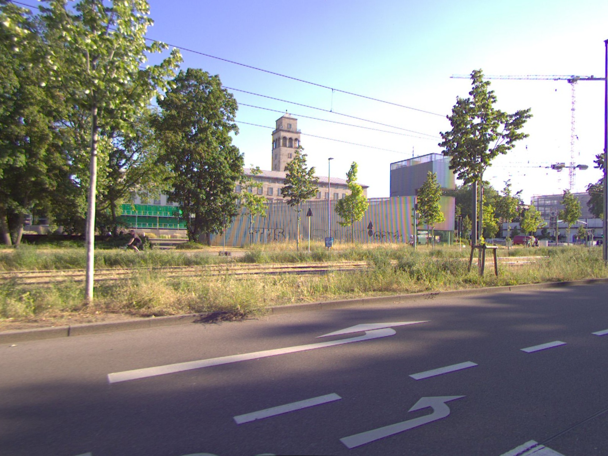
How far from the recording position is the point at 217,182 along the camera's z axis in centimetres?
3627

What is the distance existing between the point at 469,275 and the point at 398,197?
43080mm

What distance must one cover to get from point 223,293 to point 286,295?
4.28 ft

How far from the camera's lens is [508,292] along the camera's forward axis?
897 cm

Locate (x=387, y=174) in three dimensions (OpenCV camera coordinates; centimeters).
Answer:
(1405, -858, 6355)

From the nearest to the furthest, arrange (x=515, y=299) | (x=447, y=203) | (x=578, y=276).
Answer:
(x=515, y=299) < (x=578, y=276) < (x=447, y=203)

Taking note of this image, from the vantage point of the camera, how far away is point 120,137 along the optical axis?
153 ft

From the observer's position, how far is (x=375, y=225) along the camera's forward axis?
5074cm

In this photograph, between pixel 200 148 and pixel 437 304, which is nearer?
pixel 437 304

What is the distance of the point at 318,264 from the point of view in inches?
585

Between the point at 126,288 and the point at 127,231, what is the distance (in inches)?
1176

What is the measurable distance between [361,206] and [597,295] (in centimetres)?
3142

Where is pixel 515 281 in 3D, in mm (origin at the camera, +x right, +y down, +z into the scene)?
(5739, 1386, 10258)

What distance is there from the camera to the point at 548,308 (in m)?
7.33

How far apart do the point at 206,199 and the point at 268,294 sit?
1098 inches

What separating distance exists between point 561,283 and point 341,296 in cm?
772

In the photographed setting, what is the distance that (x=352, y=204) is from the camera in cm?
4188

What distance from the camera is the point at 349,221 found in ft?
160

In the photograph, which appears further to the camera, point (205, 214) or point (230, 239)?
point (230, 239)

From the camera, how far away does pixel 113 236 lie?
32.8 m

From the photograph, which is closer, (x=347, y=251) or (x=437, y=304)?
(x=437, y=304)

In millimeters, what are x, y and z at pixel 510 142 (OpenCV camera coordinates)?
(6073, -2409, 11131)

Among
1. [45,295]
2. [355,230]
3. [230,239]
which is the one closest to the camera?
[45,295]
